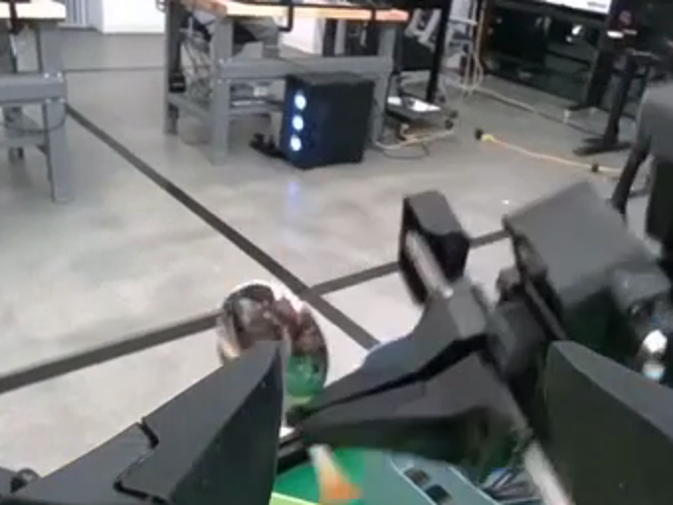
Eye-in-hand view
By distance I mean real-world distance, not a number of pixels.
The estimated distance from the point at (x=46, y=74) to the point at (x=204, y=4) is 2.9 ft.
Along the optical axis, the point at (x=355, y=254) is offset behind the point at (x=600, y=426) by 8.4 ft.
The image puts the point at (x=319, y=246) at a depth of 8.7 ft.
The actual distance between the point at (x=319, y=246) and the point at (x=398, y=10) is close to 5.5 ft.
In camera coordinates, the point at (x=46, y=74) has a depth of 8.4 ft.
Between the point at (x=398, y=10) and the point at (x=204, y=4), the one more in the foreground is the point at (x=204, y=4).
The point at (x=355, y=254) and the point at (x=107, y=256) sit about 3.1 ft from each other.
Along the camera's viewing axis, the point at (x=107, y=256) is 7.9 ft out.
